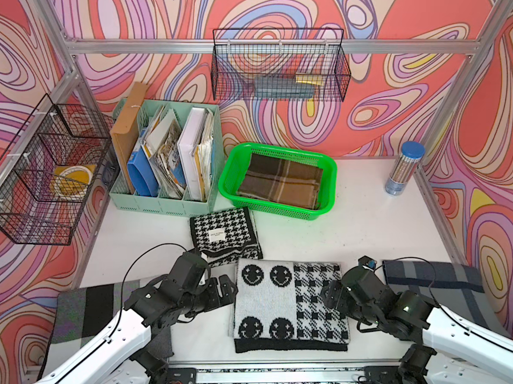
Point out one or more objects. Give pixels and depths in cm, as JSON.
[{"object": "clear bottle blue cap", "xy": [412, 151], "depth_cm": 98.1}, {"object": "white book", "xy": [196, 141], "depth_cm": 90.6}]
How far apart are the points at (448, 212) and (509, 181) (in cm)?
29.0
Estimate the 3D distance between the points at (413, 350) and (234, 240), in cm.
52.1
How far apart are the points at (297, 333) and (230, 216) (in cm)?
39.3
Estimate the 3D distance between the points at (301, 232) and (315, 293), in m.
0.224
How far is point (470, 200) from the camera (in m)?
0.977
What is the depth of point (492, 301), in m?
0.888
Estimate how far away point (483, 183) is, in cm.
92.3
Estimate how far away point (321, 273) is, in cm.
88.0
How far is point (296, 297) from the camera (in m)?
0.840
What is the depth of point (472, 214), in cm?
97.1
